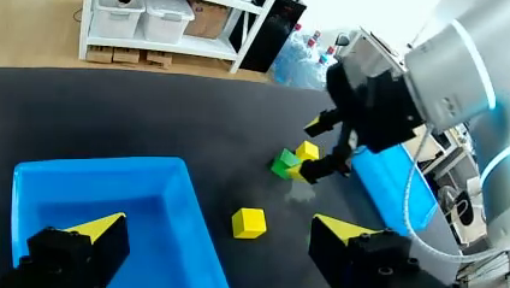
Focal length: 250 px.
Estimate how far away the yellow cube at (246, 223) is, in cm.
30.3
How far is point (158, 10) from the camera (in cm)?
132.4
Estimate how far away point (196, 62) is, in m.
1.82
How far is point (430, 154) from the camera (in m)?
1.49
